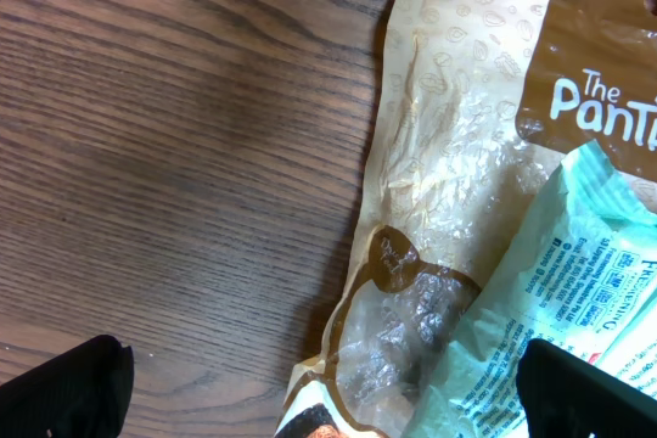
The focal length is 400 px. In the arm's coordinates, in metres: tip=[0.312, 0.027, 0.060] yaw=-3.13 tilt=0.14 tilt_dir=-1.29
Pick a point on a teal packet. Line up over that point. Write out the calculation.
Teal packet: pixel (600, 265)
Spot straight below the gripper: (318, 247)
Offset right in the image ≈ 0.066 m
Offset up in the image ≈ 0.025 m (as if seen from straight overhead; perspective puts the point's pixel below the landing spot)
Image right, in the arm's axes = (cos(yaw), sin(yaw)) = (cos(-3.13), sin(-3.13)) = (-1.000, -0.012)
Image up, in the arm's axes = (-sin(yaw), cos(yaw)) = (0.012, -1.000)
Move = offset right · image right + offset up · image up = 0.066 · (-1.000, -0.012) + 0.025 · (0.012, -1.000) = (-0.066, -0.026) m
New position = tip + move = (0.312, 0.027) + (-0.066, -0.026) = (0.246, 0.001) m
Length of the move = √((-0.066)² + (-0.026)²) = 0.071 m
Lined up before moving (within 0.02 m)? 0.071 ≥ 0.02, so no
